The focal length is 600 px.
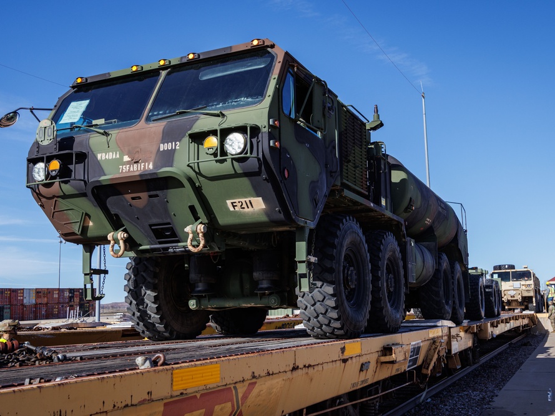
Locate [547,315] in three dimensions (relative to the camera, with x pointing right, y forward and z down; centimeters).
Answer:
(935, 2068, 371)

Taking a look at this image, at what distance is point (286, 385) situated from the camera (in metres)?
3.95

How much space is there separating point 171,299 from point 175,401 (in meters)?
3.82

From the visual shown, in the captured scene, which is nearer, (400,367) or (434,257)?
(400,367)

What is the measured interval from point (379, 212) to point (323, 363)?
11.1ft

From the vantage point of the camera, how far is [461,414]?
7492 millimetres

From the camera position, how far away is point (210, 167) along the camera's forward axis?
499 cm

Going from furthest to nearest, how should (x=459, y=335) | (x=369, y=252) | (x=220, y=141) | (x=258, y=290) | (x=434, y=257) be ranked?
1. (x=434, y=257)
2. (x=459, y=335)
3. (x=369, y=252)
4. (x=258, y=290)
5. (x=220, y=141)

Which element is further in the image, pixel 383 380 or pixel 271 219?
pixel 383 380

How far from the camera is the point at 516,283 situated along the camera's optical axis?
28722 millimetres

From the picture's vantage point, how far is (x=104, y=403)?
2.58 meters

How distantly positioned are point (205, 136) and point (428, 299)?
6642 mm

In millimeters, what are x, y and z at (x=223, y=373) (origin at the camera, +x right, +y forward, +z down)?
(-292, 3291, 901)

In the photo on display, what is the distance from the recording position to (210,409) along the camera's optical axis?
318 cm

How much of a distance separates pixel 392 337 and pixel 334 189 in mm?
1629

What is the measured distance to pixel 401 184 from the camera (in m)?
9.11

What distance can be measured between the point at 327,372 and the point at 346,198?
247 centimetres

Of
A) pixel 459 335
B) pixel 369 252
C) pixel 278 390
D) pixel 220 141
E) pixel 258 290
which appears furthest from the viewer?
pixel 459 335

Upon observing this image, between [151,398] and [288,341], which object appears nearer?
[151,398]

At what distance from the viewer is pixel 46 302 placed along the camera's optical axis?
152 ft

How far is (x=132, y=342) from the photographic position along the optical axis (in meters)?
6.75

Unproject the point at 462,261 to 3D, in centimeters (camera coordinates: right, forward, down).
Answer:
(404, 1307, 117)

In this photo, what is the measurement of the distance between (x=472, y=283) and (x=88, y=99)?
33.2 ft
